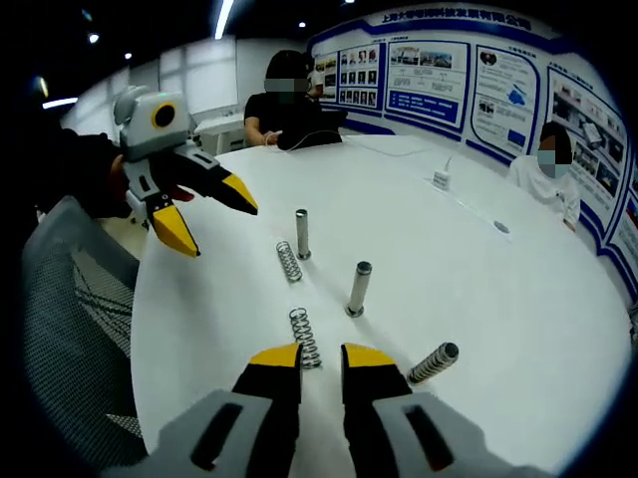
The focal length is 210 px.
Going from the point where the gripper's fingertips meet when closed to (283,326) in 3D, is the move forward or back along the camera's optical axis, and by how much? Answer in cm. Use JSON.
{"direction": "forward", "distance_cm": 4.6}

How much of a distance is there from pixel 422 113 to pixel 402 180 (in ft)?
7.452

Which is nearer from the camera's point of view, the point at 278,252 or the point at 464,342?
the point at 464,342

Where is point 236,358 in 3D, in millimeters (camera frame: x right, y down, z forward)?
(-70, 92, 144)

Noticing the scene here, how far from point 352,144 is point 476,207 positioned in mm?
467

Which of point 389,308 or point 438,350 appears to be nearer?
point 438,350

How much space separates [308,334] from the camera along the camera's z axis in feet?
0.522

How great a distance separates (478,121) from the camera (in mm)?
1343

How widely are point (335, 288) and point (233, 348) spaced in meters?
0.112

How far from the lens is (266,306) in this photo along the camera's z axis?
0.187 m

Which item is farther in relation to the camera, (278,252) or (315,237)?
(315,237)

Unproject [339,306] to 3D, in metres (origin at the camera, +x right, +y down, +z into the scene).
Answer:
(0.016, 0.056, 0.189)

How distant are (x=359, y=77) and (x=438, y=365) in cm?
359.2

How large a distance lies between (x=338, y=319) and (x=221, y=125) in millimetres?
2073

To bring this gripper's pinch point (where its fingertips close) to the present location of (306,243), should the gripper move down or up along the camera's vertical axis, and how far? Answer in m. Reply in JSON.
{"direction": "up", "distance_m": 0.065}

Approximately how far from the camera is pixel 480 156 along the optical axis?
4.992 feet

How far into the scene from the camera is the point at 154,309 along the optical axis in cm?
16.7

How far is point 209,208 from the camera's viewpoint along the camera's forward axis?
12.76 inches

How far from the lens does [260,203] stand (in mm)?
332

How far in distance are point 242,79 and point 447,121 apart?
388.7cm

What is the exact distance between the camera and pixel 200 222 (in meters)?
0.290

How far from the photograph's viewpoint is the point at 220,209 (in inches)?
12.56

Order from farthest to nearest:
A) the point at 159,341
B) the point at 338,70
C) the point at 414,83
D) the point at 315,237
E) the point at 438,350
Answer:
the point at 338,70, the point at 414,83, the point at 315,237, the point at 159,341, the point at 438,350

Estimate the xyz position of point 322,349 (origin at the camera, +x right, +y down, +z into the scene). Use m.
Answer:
(0.000, 0.084, 0.156)

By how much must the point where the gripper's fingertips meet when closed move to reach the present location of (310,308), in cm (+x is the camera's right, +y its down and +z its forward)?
(-1.5, -0.5, 6.2)

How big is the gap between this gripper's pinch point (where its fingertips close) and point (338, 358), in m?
0.038

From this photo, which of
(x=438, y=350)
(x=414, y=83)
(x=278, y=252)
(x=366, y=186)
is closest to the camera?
(x=438, y=350)
